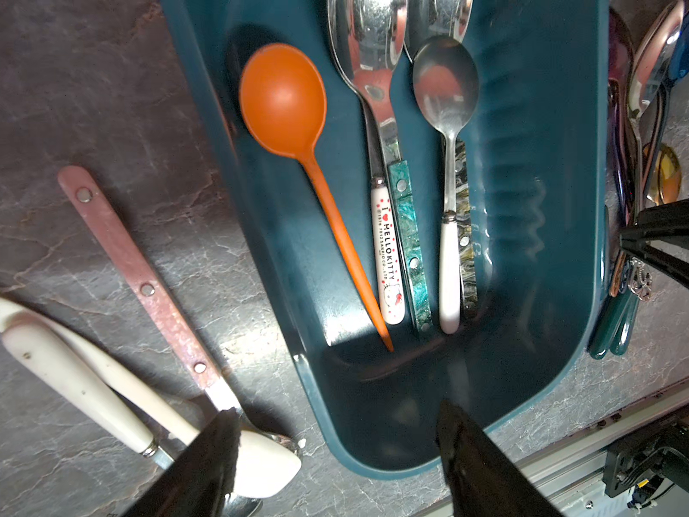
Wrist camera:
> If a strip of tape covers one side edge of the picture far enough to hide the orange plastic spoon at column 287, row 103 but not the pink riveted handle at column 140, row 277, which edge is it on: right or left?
Right
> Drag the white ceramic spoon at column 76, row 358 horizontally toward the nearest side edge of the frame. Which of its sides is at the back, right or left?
Right
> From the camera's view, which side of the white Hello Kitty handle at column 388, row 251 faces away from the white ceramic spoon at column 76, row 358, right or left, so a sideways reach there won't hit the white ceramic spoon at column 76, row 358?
Right
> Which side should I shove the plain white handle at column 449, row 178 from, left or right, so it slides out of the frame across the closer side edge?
Left
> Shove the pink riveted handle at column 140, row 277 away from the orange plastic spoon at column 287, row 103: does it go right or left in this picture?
Left
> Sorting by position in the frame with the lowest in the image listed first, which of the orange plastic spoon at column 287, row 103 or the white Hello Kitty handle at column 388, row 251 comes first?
The white Hello Kitty handle
